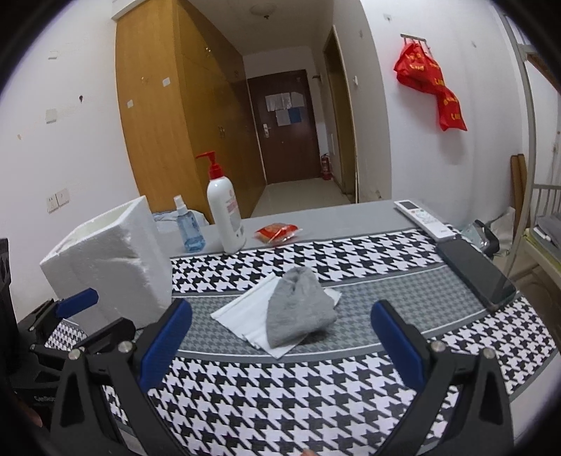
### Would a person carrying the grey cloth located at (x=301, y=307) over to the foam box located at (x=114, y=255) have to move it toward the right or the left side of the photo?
left

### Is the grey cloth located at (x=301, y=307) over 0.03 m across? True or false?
true

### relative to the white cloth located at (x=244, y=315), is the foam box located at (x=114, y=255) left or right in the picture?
left

